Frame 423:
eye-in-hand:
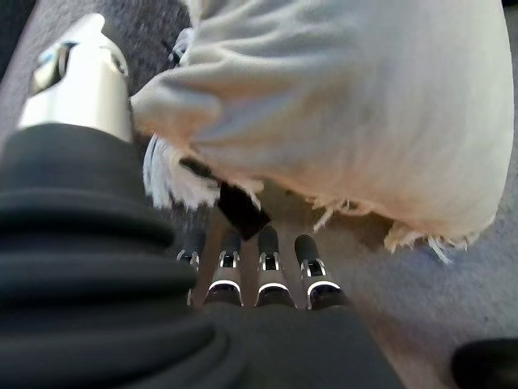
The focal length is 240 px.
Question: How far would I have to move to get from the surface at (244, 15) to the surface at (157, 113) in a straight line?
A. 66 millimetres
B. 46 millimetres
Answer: A

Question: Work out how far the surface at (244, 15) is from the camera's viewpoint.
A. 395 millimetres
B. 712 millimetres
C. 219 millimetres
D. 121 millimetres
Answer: D

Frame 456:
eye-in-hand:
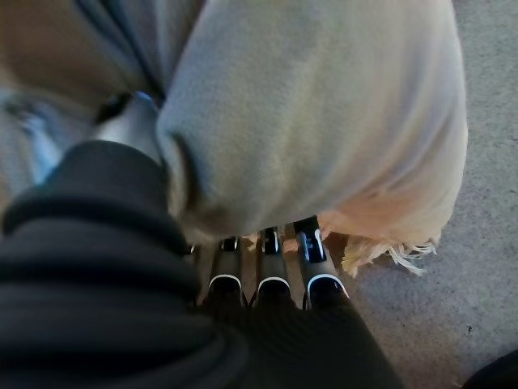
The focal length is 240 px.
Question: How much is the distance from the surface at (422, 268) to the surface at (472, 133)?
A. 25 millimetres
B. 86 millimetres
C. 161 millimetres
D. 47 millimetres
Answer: C

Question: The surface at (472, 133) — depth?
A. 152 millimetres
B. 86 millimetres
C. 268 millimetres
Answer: C

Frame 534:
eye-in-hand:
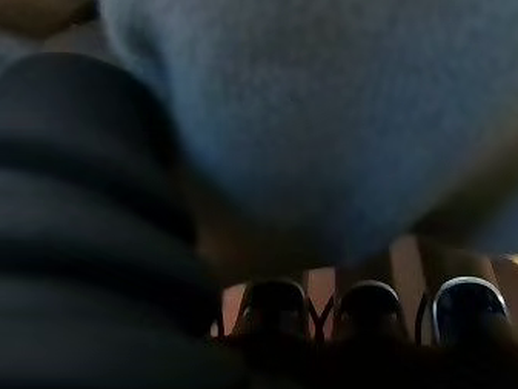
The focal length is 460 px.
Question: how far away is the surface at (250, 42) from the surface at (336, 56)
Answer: 13 millimetres

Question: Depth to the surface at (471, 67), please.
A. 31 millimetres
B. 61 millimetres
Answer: B

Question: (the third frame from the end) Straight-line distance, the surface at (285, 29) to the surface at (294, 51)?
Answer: 12 millimetres

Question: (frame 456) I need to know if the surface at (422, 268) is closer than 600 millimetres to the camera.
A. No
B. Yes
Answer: B

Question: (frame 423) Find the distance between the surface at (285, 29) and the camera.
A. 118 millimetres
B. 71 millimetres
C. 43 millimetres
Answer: A

